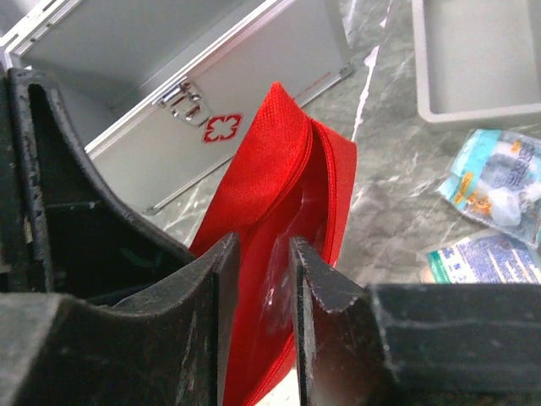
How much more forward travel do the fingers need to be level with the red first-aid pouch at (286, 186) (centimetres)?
about 1.4 cm
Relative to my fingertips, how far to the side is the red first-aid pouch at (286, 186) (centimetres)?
0.7 cm to the right
